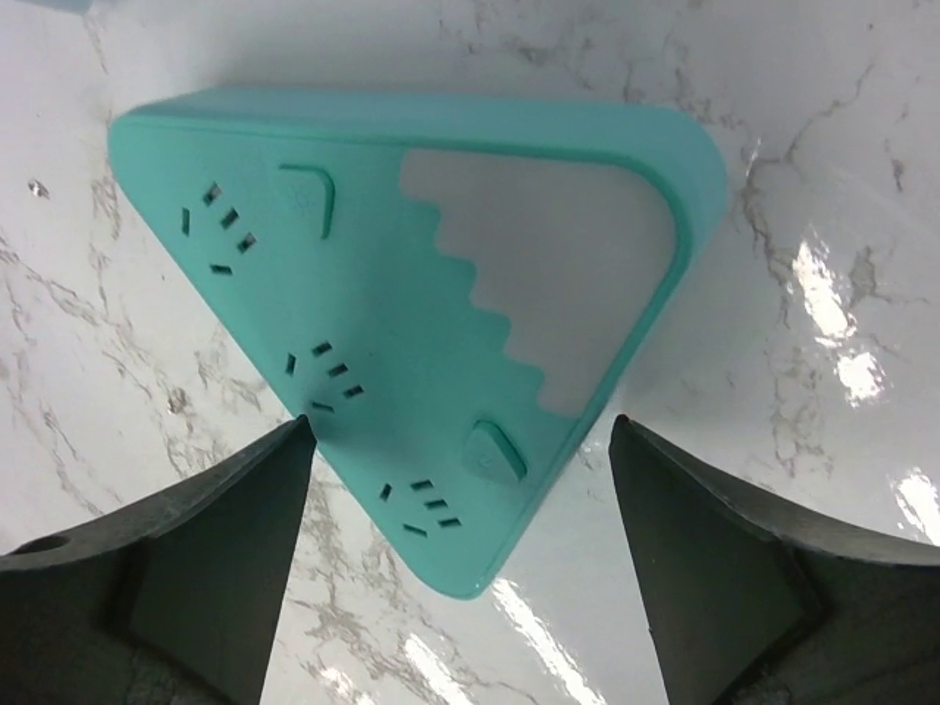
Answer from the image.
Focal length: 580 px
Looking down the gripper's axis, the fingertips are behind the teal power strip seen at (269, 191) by two centimetres.
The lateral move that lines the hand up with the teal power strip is four centimetres left.
